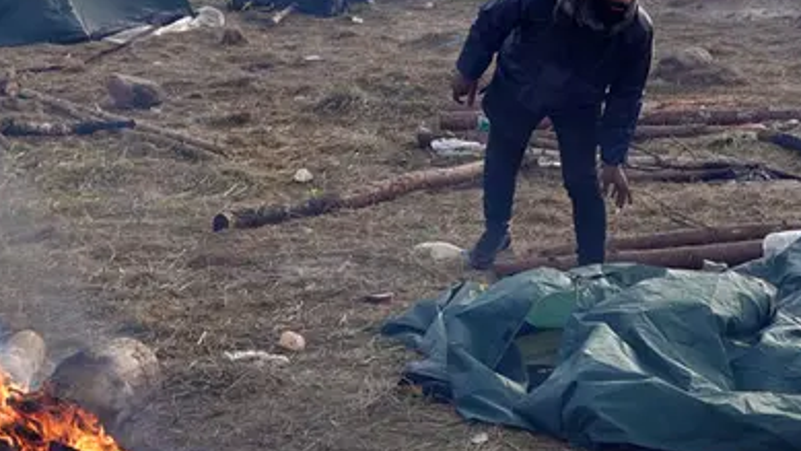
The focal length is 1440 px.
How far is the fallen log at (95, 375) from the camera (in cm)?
468.4
